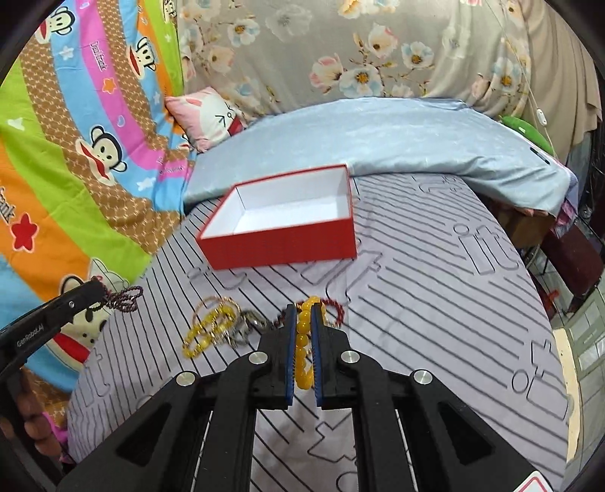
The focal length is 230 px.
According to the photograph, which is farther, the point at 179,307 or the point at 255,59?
the point at 255,59

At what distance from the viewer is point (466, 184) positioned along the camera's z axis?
410 mm

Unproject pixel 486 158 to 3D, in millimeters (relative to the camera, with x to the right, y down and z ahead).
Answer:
(433, -229, 396)

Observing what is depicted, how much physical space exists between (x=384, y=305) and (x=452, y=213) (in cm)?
21.9

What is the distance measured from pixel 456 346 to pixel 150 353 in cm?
38.9

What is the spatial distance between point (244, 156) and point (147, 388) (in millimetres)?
683

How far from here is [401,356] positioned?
7.99 inches

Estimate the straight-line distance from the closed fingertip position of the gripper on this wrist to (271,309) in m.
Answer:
0.17

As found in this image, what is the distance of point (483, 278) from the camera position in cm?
23.3

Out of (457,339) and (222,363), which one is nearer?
(457,339)

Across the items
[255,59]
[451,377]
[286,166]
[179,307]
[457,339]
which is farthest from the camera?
[255,59]

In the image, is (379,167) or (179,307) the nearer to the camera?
(179,307)

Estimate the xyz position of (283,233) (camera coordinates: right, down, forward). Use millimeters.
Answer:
(-26, -27, 295)

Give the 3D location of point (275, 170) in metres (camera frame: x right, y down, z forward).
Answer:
(-0.068, -0.201, 0.534)

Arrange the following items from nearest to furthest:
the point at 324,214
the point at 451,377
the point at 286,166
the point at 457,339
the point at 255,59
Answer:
the point at 451,377 → the point at 457,339 → the point at 324,214 → the point at 286,166 → the point at 255,59

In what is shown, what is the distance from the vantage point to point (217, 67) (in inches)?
34.86

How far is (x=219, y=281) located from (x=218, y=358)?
132mm

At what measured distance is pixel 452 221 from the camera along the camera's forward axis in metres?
0.32

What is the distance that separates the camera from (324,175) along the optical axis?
1.390 feet

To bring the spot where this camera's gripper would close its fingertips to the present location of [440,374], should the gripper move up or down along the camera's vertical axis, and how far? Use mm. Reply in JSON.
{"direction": "down", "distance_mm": 78}

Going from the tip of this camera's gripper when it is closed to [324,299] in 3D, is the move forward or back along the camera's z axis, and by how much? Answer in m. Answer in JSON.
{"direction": "forward", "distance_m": 0.146}

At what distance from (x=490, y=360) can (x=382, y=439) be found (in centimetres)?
22.2

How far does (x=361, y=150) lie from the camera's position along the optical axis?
1.723ft

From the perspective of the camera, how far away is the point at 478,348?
178 mm

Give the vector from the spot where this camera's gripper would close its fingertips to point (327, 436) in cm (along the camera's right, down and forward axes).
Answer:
(2.0, 12.5, 3.2)

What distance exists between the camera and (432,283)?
0.831ft

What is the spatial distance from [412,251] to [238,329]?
25.1 centimetres
